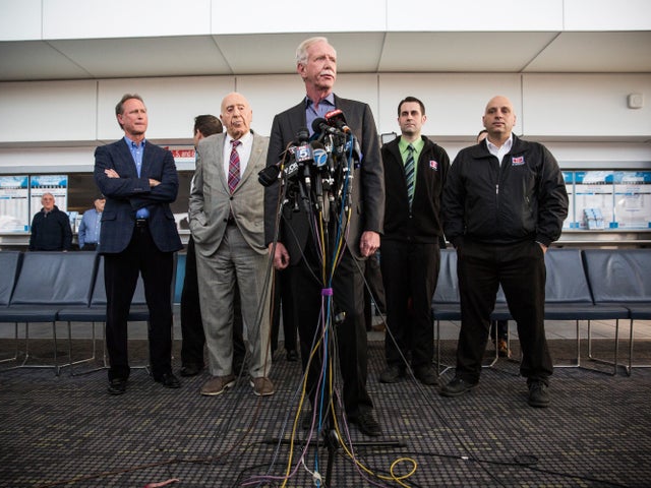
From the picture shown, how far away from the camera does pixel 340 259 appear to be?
7.07 feet

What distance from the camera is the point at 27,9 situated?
16.4 feet

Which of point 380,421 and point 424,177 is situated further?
point 424,177

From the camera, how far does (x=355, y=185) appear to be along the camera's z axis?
223 cm

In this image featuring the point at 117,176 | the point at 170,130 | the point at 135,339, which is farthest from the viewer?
the point at 170,130

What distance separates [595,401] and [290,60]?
4862 millimetres

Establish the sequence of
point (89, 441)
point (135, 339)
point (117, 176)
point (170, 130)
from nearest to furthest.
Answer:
point (89, 441) < point (117, 176) < point (135, 339) < point (170, 130)

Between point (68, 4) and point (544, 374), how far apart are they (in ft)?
19.1

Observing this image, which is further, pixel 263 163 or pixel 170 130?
pixel 170 130

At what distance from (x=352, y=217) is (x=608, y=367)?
2.71 meters

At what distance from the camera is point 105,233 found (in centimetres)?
293

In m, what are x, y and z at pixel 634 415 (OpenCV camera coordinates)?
(1.70, 0.94, 2.47)

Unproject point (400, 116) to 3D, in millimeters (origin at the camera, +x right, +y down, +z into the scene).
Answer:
(558, -954, 3347)

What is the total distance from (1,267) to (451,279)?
382cm

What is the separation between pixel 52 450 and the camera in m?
2.10

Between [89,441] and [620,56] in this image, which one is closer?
[89,441]

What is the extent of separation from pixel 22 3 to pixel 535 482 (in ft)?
21.0

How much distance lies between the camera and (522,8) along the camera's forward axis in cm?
484

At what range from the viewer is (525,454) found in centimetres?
201

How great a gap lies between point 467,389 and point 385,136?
342 cm

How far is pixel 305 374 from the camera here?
1860mm

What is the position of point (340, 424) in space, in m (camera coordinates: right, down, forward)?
(0.07, 0.90, 2.23)

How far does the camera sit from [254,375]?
9.43 feet
